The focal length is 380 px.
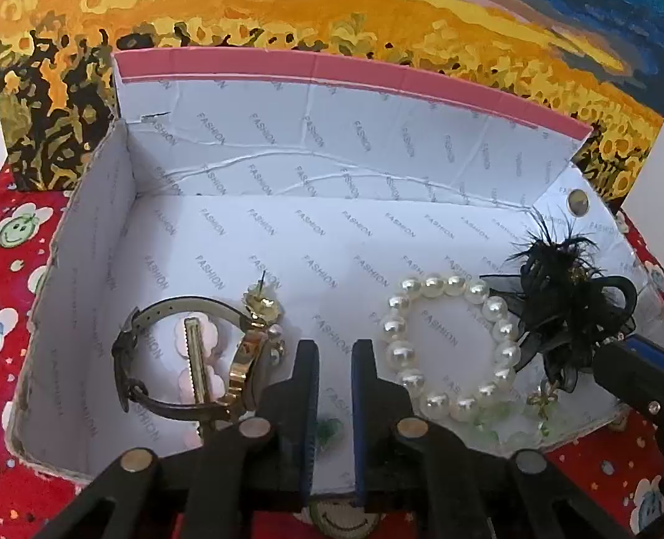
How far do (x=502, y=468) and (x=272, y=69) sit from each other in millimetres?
174

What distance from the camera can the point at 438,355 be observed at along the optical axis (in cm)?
16.8

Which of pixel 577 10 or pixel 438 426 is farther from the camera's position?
pixel 577 10

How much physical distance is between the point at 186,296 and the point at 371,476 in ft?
0.39

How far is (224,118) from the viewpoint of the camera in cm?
17.6

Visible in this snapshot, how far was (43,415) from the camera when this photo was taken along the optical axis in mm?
87

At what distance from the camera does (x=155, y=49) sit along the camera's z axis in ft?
0.45

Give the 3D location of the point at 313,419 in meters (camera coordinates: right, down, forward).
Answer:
(-0.004, 0.035, 0.085)

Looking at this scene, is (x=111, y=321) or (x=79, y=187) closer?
(x=79, y=187)

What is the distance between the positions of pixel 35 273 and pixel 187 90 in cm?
12.2

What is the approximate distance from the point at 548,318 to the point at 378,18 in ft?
0.56

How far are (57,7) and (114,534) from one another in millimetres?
218

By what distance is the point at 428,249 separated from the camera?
21.3 centimetres

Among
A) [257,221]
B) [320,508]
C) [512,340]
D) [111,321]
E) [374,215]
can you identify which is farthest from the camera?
[374,215]

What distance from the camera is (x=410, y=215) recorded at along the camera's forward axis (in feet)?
0.76

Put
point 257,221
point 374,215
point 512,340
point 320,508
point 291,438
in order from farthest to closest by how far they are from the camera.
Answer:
point 374,215 → point 257,221 → point 512,340 → point 320,508 → point 291,438

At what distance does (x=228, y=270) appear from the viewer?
0.587 ft

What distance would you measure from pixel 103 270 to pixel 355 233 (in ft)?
0.43

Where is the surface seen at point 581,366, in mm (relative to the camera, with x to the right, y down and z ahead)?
(116, 46, 147)

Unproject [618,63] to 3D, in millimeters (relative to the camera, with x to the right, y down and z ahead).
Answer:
(203, -144, 184)

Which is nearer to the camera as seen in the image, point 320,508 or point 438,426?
point 438,426

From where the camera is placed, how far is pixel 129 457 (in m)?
0.06

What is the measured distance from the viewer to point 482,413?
0.492 ft
